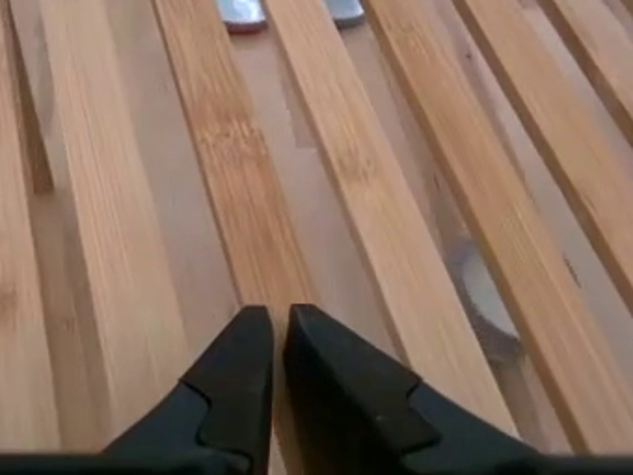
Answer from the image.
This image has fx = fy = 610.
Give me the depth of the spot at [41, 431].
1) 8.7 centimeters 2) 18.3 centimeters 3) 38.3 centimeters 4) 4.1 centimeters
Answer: 1
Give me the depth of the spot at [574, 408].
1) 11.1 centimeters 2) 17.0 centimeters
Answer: 1
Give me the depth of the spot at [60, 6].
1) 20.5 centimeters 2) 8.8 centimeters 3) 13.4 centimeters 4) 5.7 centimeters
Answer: 3
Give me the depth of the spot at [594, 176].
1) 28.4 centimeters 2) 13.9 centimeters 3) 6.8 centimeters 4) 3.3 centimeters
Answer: 2
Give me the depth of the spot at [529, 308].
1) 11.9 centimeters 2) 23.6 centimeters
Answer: 1
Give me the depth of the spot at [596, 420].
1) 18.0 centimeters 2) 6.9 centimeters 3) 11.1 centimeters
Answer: 3
